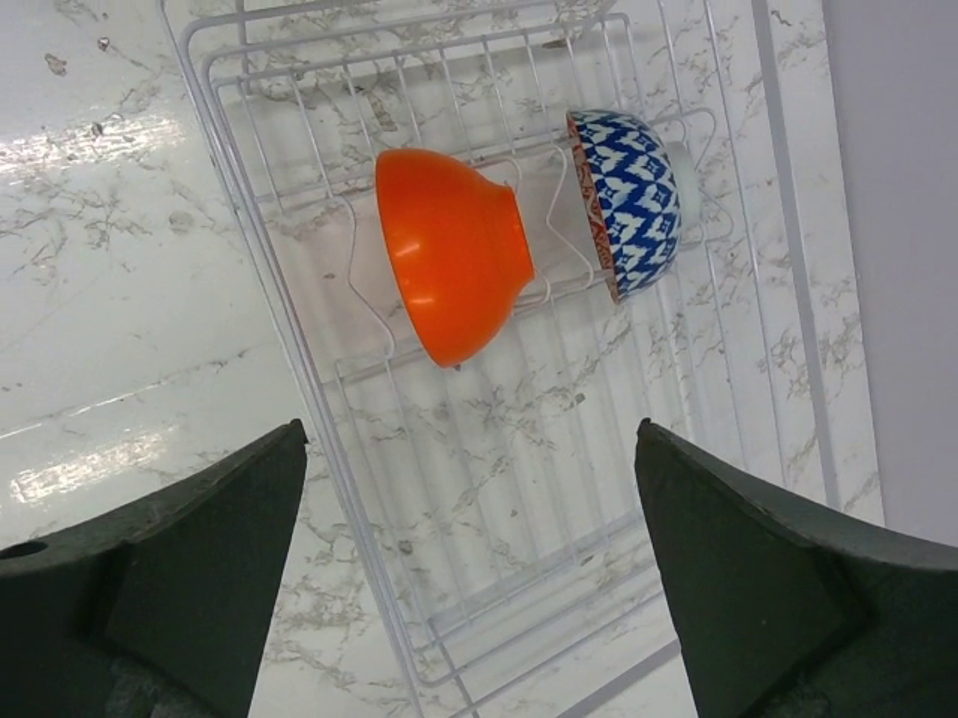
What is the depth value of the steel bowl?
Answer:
Not found.
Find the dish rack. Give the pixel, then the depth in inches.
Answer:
(494,582), 16.8 in
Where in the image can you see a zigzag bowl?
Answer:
(627,202)
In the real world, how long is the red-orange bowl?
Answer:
3.8 in.
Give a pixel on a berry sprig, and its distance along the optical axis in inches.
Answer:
Berry sprig not found.
